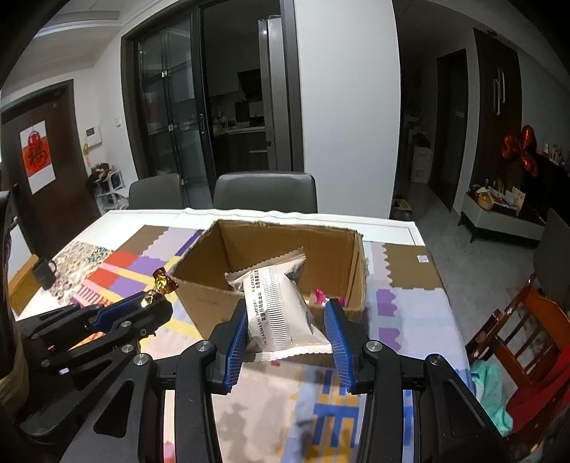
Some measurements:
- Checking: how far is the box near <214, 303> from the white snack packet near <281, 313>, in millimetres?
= 162
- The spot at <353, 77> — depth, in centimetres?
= 93
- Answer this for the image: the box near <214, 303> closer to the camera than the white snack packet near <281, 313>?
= no
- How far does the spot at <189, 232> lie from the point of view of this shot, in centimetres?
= 63
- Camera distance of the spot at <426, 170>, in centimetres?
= 277
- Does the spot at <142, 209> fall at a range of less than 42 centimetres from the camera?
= no
